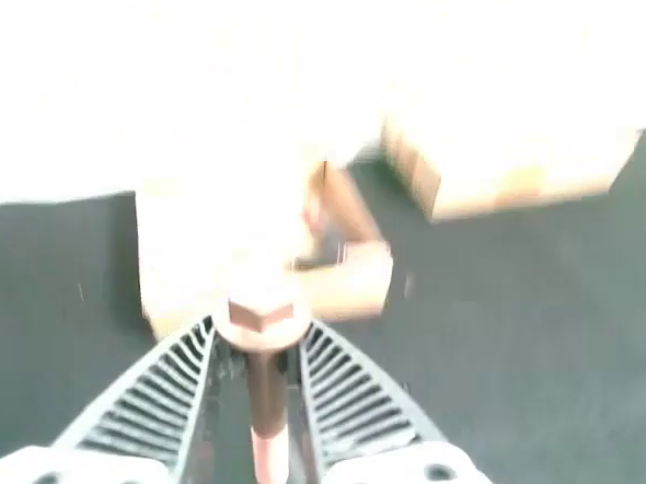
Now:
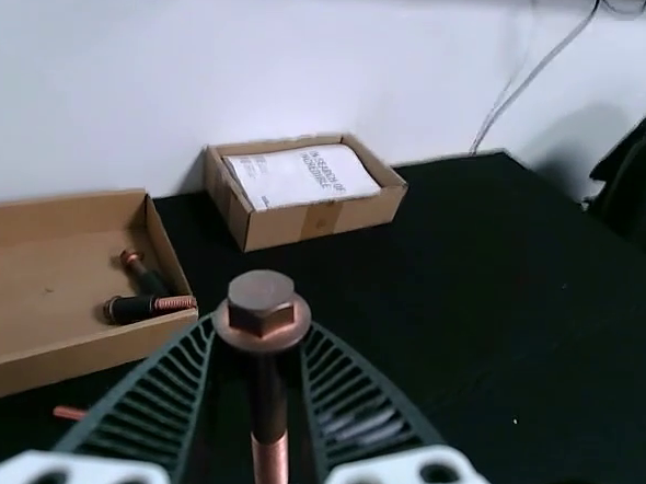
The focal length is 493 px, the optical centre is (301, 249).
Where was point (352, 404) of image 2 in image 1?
on the gripper
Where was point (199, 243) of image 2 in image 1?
[381, 209]
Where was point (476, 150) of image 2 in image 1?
out of view
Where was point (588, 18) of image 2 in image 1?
out of view
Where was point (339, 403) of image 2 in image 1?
on the gripper
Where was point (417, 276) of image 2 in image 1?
out of view
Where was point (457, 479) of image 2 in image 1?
on the gripper
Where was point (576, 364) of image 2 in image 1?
out of view
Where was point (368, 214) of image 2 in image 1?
[584, 178]
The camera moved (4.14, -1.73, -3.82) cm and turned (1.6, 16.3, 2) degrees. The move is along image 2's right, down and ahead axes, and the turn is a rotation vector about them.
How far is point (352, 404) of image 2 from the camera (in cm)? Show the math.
Match in image 1: it moves with the camera, so can't triangulate
Estimated depth ≈ 9.2 cm
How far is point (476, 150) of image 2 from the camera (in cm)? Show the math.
Match in image 1: out of view, so can't triangulate
Estimated depth ≈ 72.3 cm
